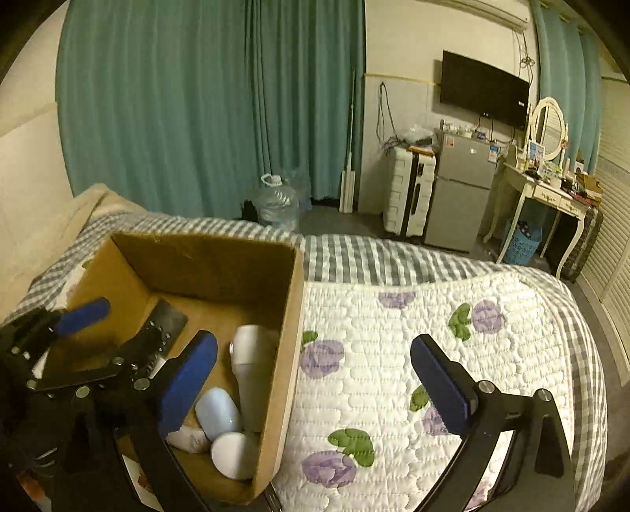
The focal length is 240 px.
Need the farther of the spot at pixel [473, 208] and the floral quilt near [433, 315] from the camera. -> The spot at pixel [473, 208].
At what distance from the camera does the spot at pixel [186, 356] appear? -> 0.3 ft.
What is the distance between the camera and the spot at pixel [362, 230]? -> 5.9 ft.
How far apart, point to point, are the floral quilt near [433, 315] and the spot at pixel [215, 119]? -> 5.5 ft.
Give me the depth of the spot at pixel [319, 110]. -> 5.3 ft.
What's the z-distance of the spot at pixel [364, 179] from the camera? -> 6.1 ft.
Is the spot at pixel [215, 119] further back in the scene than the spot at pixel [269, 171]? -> No.
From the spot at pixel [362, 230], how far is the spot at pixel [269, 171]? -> 3.2 ft.
